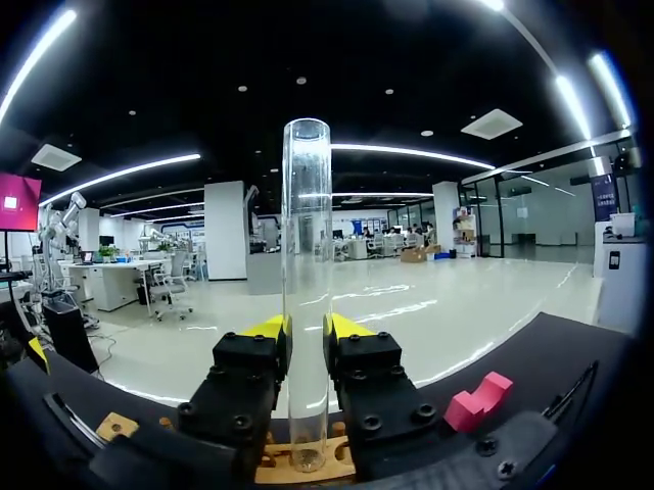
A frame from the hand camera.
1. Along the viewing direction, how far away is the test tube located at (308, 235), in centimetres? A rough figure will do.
Close to 10 centimetres.
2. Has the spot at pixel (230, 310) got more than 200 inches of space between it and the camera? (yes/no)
No
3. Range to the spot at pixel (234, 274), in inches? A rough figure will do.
183 inches or so.
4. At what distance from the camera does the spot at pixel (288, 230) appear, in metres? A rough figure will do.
The depth is 0.10 metres.
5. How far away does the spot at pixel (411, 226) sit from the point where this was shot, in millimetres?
Roughly 5961 millimetres.
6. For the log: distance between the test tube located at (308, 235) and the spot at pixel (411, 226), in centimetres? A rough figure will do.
654 centimetres
